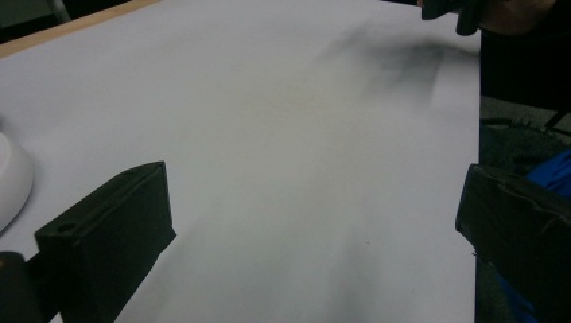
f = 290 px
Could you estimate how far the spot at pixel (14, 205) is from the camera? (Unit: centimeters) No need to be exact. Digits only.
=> 18
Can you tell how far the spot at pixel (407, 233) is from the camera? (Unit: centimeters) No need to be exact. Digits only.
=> 18
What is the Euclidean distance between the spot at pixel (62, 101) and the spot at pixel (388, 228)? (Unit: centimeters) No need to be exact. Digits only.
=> 31
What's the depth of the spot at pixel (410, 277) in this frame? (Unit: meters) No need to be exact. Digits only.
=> 0.16
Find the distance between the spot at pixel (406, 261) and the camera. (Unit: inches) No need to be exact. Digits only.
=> 7
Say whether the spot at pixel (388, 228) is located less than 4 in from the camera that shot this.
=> no
